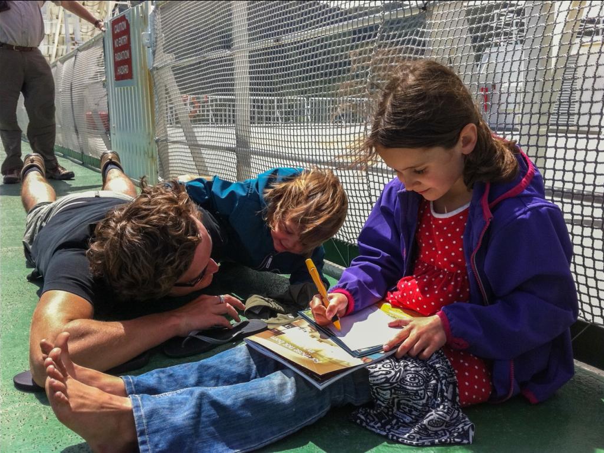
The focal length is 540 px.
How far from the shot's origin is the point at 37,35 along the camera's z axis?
559 cm

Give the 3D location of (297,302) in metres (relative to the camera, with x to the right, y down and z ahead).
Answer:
(-0.02, 0.36, 2.54)

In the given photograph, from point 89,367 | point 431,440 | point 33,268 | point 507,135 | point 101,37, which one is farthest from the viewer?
point 101,37

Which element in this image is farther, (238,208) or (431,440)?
(238,208)

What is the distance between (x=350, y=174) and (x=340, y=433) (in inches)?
68.1

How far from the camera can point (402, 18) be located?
278 centimetres

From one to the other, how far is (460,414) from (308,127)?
2087 mm

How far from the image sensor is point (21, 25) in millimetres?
5418

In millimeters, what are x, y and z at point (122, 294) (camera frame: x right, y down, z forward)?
(-719, 271, 2178)

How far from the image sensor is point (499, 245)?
1.64 metres

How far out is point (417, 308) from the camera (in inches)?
74.3

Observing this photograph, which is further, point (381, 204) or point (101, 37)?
point (101, 37)

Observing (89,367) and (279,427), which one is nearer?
(279,427)

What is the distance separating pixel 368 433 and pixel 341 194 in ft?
3.74

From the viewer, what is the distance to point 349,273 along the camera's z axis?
204 centimetres

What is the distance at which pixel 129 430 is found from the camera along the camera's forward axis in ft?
4.80

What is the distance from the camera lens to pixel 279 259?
9.09 feet

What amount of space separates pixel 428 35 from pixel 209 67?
222cm

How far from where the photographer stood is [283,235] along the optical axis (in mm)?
2436

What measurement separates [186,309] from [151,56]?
142 inches

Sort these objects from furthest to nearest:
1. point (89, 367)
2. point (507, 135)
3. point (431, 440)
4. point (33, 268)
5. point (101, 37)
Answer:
point (101, 37)
point (33, 268)
point (507, 135)
point (89, 367)
point (431, 440)

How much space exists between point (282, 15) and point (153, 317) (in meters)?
2.28

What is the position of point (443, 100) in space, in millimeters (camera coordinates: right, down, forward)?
(426, -377, 1631)
